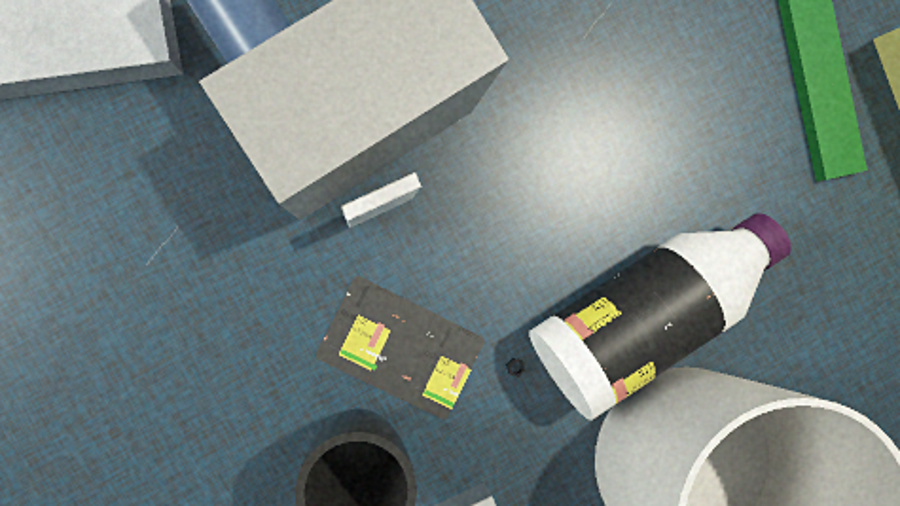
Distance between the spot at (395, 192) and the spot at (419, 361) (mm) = 112
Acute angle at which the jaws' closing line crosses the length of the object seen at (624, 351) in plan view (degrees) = 33
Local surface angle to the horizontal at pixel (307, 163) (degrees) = 0
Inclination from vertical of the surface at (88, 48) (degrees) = 90
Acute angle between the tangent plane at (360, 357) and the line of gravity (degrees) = 90
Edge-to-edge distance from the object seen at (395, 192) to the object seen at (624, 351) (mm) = 99
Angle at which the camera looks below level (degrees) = 82
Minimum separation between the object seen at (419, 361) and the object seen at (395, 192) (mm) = 28
